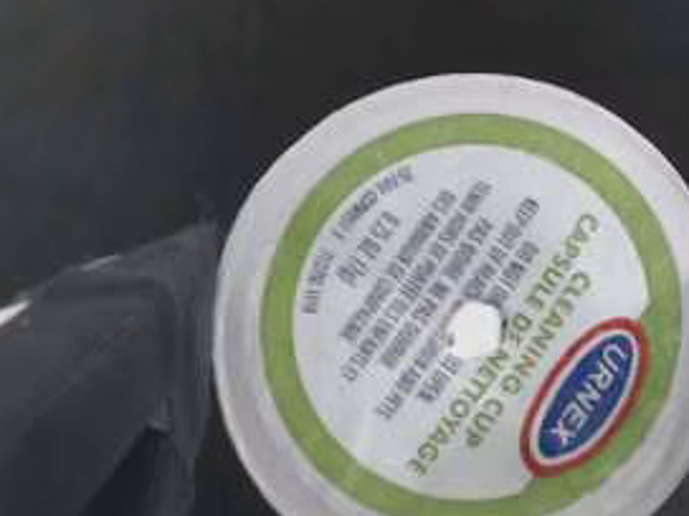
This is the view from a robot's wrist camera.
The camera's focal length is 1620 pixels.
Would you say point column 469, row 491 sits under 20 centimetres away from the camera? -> yes
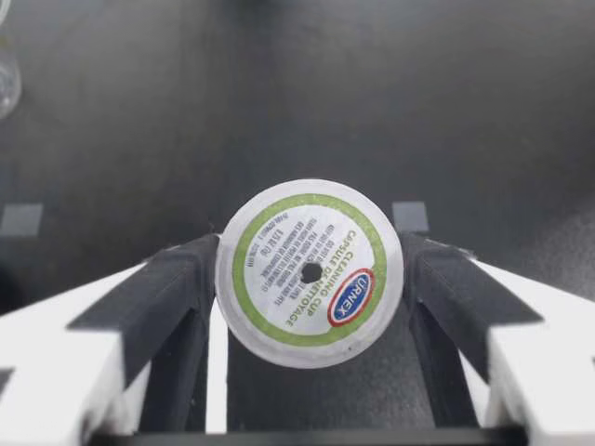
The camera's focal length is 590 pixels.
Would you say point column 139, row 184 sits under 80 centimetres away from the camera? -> yes
